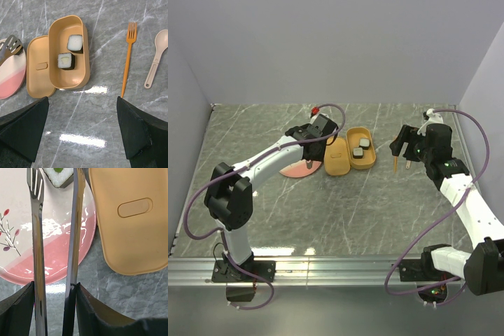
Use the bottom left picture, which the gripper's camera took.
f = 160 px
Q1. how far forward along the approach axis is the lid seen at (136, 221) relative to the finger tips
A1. 11.5 centimeters

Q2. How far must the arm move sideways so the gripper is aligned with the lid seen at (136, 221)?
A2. 11.0 centimeters right

